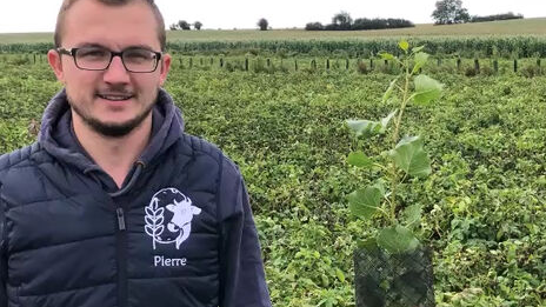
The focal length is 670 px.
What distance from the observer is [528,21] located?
65.9m

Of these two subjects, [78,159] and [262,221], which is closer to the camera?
[78,159]

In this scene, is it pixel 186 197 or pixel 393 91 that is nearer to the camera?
pixel 186 197

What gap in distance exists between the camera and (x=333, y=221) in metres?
6.93

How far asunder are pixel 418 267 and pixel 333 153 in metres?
8.02

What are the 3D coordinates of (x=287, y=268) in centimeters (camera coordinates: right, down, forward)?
(12, 98, 562)

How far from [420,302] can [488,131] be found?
1031 cm

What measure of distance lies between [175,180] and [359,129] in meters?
0.96

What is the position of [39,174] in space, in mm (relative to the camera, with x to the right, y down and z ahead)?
(-634, 58, 1822)

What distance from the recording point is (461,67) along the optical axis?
28283 millimetres

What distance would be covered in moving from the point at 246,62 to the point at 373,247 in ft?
111

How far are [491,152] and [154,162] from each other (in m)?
8.79

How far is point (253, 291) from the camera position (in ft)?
6.32

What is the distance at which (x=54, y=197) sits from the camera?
5.88 ft

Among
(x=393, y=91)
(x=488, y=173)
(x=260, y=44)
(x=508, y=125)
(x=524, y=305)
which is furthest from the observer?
(x=260, y=44)

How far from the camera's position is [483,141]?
1048 centimetres

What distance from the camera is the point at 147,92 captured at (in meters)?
1.80

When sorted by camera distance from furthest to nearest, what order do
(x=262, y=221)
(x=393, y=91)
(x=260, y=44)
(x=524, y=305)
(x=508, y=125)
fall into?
(x=260, y=44), (x=508, y=125), (x=262, y=221), (x=524, y=305), (x=393, y=91)

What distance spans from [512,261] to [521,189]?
91.7 inches

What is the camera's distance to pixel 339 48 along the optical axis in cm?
4914

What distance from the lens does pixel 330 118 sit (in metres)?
14.7

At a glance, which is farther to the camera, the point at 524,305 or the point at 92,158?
the point at 524,305

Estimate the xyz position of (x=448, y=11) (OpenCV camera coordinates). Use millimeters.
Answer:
(2547, -2058, 9723)
